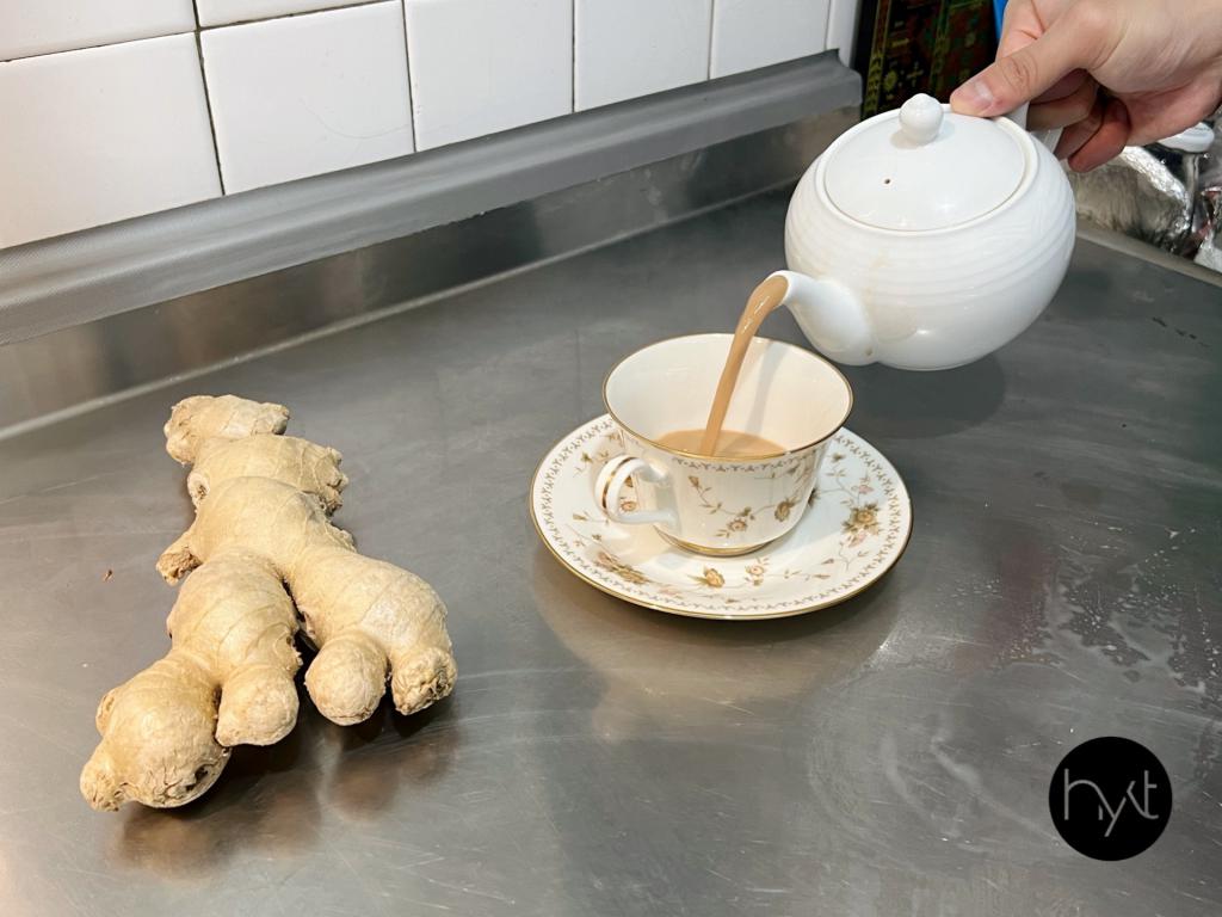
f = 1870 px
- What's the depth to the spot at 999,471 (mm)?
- around 781 millimeters
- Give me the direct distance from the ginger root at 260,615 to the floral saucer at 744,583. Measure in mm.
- around 182 millimeters
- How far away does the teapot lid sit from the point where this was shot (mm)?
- around 698 millimeters
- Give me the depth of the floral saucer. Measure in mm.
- around 699 millimeters
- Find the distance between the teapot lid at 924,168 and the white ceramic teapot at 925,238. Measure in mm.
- around 27 millimeters
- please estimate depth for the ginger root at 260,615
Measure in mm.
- around 630 millimeters
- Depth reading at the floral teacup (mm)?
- around 683 millimeters
